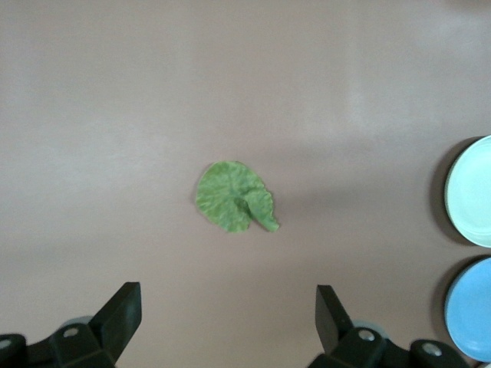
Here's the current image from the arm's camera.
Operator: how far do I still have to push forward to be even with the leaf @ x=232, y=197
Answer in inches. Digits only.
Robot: 12.1
